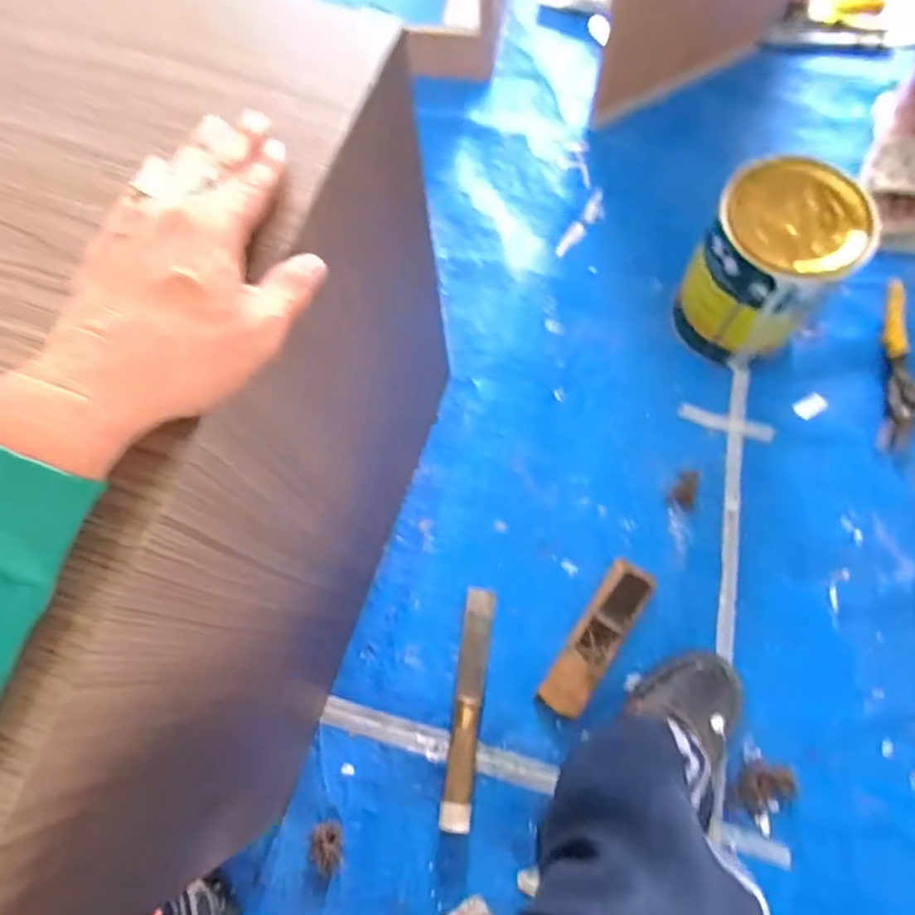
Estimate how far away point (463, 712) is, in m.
0.696
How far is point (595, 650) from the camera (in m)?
0.689
